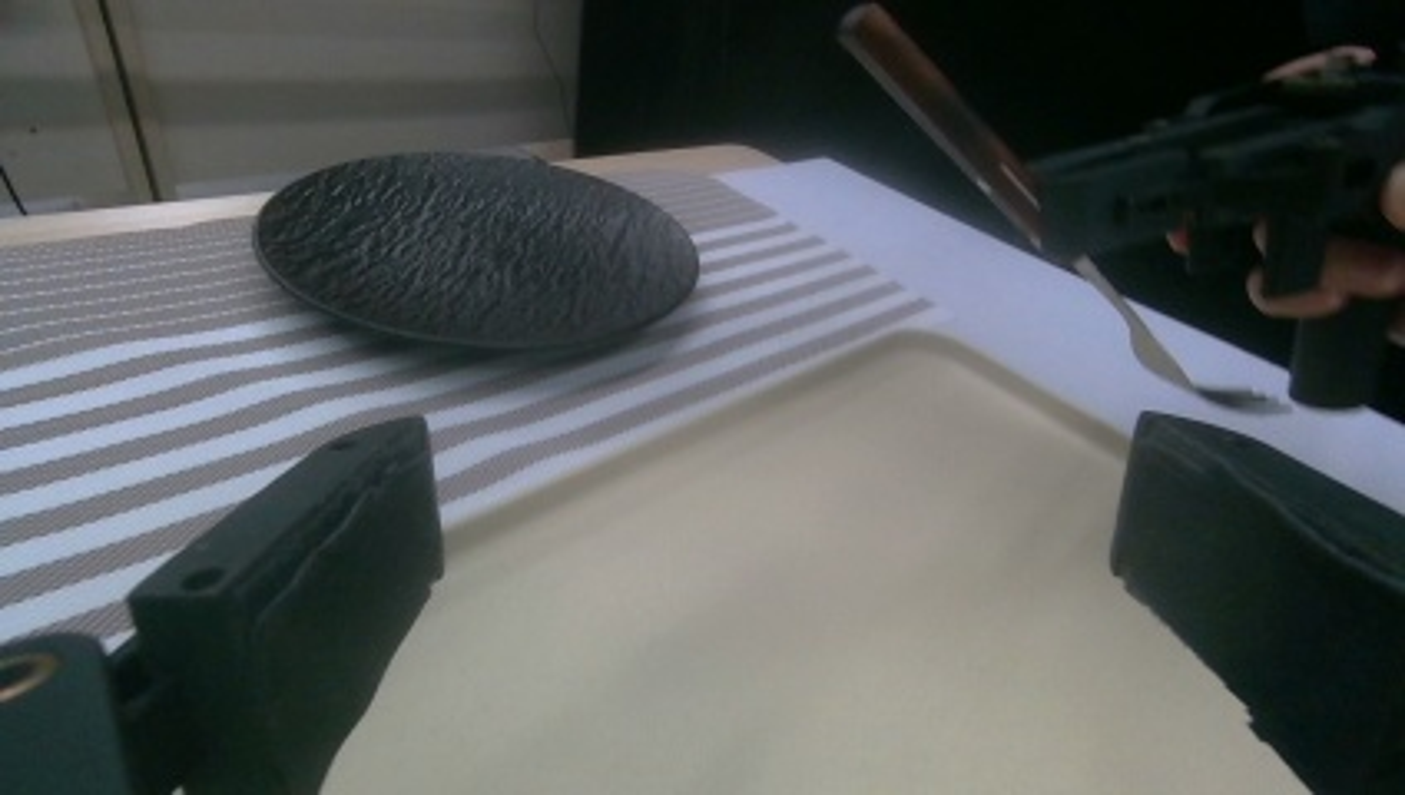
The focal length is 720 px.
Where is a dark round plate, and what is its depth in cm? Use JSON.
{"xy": [485, 253], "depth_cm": 37.2}
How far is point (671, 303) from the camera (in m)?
0.339
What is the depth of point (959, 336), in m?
0.412
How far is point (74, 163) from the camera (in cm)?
113.8
